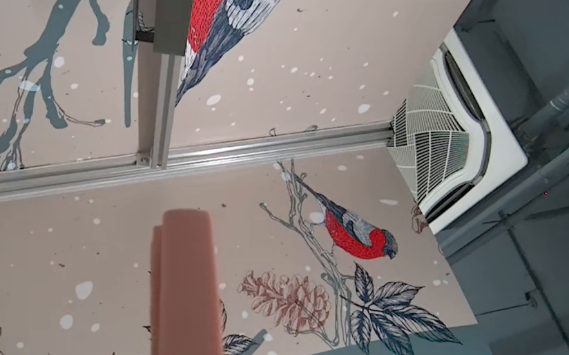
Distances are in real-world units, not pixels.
Straight-line distance, the point at (x=454, y=6) to the point at (x=121, y=205): 0.670 metres.
Relative to the camera, the point at (x=262, y=32) sits at a depth of 0.794 metres.
From where the picture was taken, the point at (x=542, y=44) is about 2.516 metres away.
The distance from the camera to the point at (x=121, y=205) comes out to 0.868 metres.
The camera sees the point at (x=512, y=45) at a depth of 2.671 metres.
The direct distance between the point at (x=341, y=222) and the point at (x=272, y=167) works out to 0.177 metres.
